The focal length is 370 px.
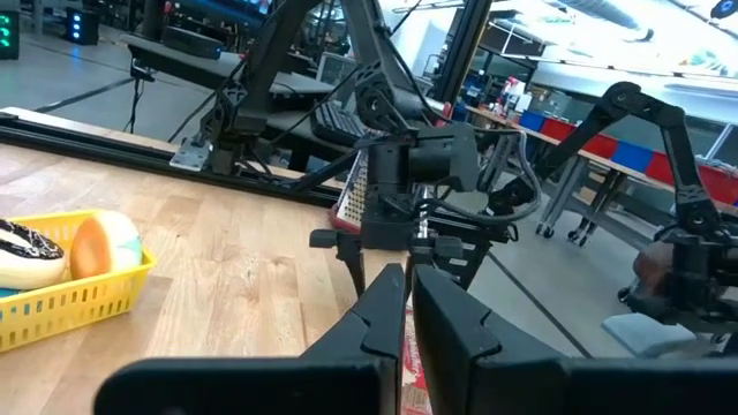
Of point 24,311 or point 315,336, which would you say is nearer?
point 24,311

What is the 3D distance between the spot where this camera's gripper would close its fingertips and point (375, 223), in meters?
0.30

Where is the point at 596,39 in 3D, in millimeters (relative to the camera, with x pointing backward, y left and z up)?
(-4749, -2885, 2216)

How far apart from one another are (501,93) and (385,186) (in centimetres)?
480.8

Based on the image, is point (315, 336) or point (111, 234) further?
point (315, 336)

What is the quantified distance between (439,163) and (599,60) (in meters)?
5.59

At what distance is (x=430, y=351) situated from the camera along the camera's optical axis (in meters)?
0.09

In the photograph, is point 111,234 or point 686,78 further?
point 686,78

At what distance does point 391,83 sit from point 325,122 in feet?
1.80

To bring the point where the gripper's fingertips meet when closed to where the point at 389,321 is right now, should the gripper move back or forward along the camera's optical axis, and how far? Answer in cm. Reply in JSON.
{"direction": "back", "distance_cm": 3.9}

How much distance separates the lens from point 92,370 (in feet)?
0.93

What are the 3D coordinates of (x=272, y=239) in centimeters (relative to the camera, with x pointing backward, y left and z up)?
(-54.7, 14.5, -3.9)

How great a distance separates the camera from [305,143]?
0.95m

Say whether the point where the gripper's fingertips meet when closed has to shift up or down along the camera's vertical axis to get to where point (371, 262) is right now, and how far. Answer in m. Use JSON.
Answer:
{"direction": "down", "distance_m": 0.036}

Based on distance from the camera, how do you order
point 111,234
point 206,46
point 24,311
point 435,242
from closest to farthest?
point 24,311
point 111,234
point 435,242
point 206,46

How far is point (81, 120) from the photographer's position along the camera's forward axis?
2754mm

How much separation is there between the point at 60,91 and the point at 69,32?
1.87 meters

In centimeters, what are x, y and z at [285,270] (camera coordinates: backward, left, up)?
(-48.7, 11.3, -7.6)

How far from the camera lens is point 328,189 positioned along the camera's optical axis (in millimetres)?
762

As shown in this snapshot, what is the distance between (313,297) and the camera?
1.493 feet

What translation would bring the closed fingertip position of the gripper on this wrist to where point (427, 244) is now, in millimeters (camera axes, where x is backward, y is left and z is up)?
(-344, -57, -21)

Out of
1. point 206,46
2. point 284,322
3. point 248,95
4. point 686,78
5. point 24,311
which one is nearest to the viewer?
point 24,311

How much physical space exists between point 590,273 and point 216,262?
12.082 ft

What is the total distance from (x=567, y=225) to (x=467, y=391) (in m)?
5.04

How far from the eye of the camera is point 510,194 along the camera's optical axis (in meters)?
0.85

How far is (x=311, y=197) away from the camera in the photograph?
710mm

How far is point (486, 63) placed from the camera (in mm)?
5069
